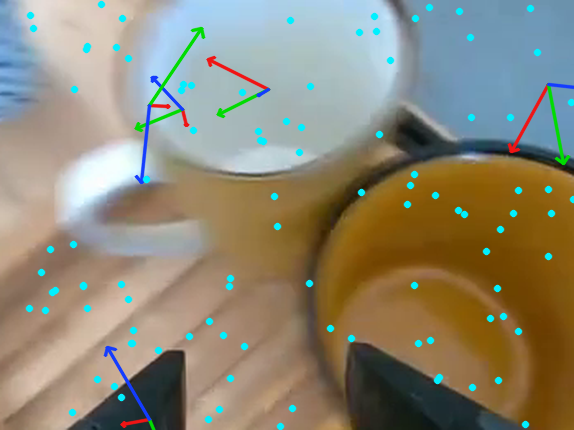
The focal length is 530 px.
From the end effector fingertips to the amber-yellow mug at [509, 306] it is 0.152 m.
